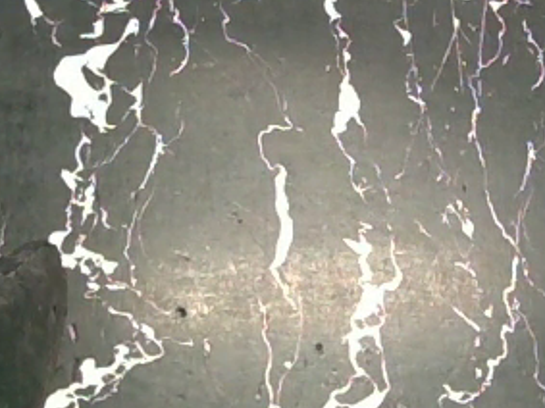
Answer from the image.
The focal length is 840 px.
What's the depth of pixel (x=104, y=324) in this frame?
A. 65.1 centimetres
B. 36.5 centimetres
B.
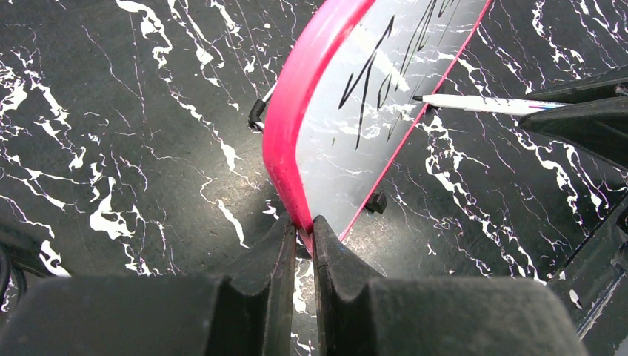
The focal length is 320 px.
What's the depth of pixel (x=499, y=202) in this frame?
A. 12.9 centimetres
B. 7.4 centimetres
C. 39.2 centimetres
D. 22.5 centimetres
C.
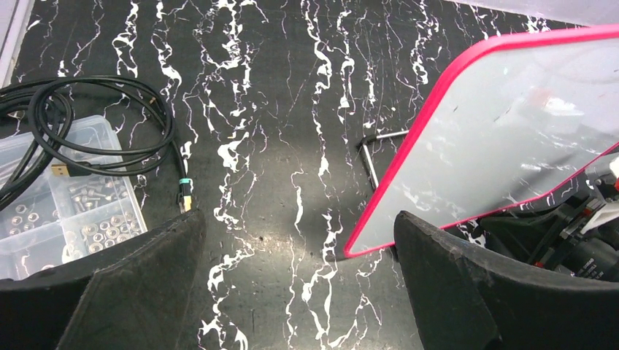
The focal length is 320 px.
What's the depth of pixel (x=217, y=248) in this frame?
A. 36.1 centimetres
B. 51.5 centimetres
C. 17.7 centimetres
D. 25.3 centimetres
A.
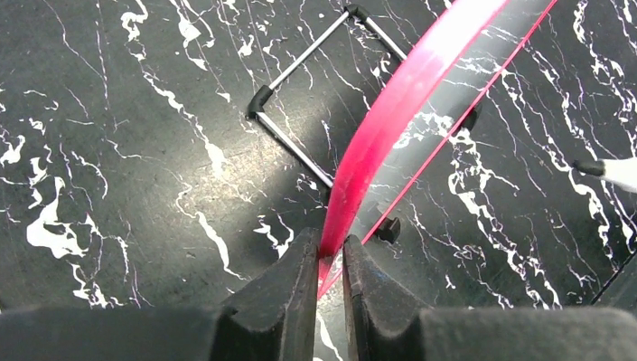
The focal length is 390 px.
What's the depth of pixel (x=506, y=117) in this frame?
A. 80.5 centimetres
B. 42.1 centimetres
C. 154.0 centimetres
B.
